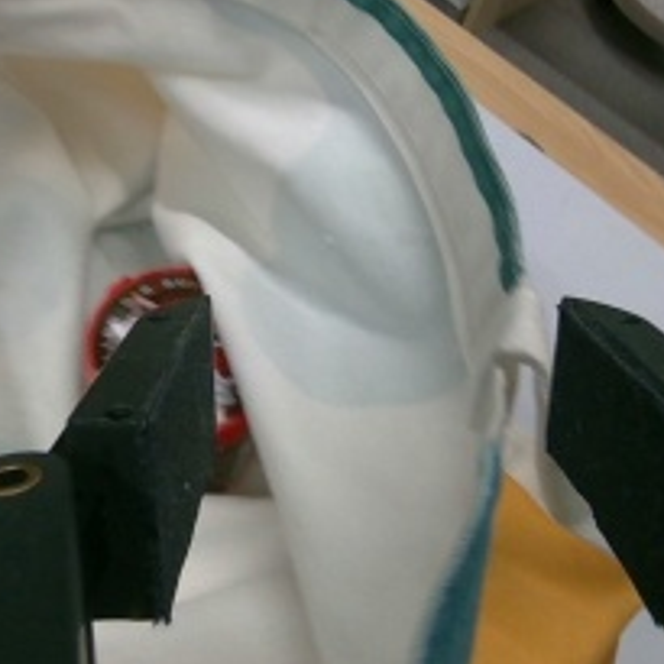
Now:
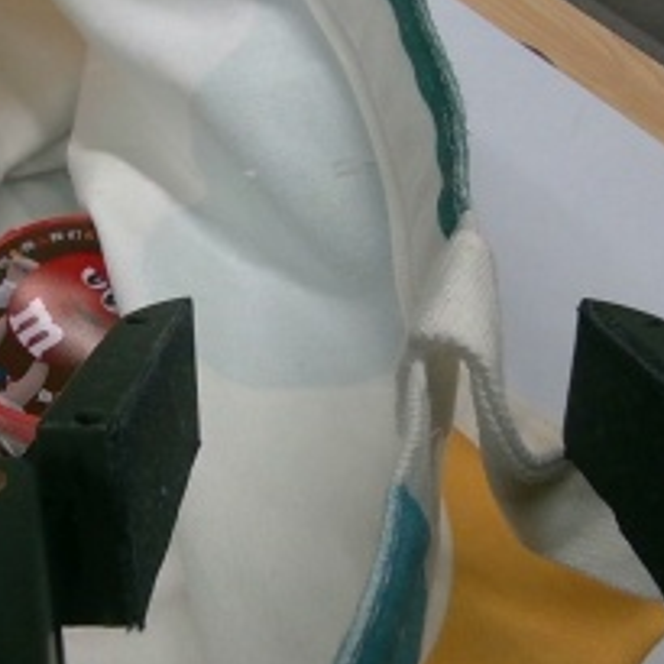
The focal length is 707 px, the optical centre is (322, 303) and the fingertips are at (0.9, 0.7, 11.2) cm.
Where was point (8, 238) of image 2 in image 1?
[129, 282]
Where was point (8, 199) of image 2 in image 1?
[97, 246]
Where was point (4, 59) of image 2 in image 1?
[101, 133]
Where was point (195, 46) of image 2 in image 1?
[282, 137]
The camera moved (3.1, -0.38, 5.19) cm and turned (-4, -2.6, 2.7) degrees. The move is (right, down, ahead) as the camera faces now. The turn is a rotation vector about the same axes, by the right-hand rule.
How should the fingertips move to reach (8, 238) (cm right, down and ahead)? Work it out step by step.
In image 1: (129, 282)
Lens distortion: small
With the camera's turn undone = (129, 282) rotated by (4, 2.6, -2.7) degrees = (160, 241)
Shift in x = 160 - 8 = 152 px
Pixels from centre = 160 - 322 = -162 px
Depth = (focal length * move right - pixels from centre * move ahead) / shift = (707 * 3.1 - (-162) * 5.19) / 152 = (2191.7 - (-840.78)) / 152 = 3032.48 / 152 = 20.0 cm
Right of the camera = (x - centre x) * depth / focal length = (8 - 322) * 20.0 / 707 = -8.9 cm
Down from the camera = (y - centre y) * depth / focal length = (238 - 303) * 20.0 / 707 = -1.8 cm
Offset = (right, down, depth) - fingertips = (-8.9, -1.8, 20.0) - (0.9, 0.7, 11.2) = (-9.8, -2.5, 8.8) cm
Would the fingertips close on that exact spot? no
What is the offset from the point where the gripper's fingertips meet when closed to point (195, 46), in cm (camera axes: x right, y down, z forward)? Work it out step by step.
In image 1: (282, 137)
Lens distortion: small
With the camera's turn undone = (282, 137) rotated by (4, 2.6, -2.7) degrees = (305, 86)
Shift in x = 305 - 195 = 110 px
Pixels from centre = 305 - 322 = -17 px
Depth = (focal length * move right - pixels from centre * move ahead) / shift = (707 * 3.1 - (-17) * 5.19) / 110 = (2191.7 - (-88.23)) / 110 = 2279.93 / 110 = 20.7 cm
Right of the camera = (x - centre x) * depth / focal length = (195 - 322) * 20.7 / 707 = -3.7 cm
Down from the camera = (y - centre y) * depth / focal length = (46 - 303) * 20.7 / 707 = -7.5 cm
Offset = (right, down, depth) - fingertips = (-3.7, -7.5, 20.7) - (0.9, 0.7, 11.2) = (-4.6, -8.2, 9.5) cm
Would the fingertips close on that exact spot? no
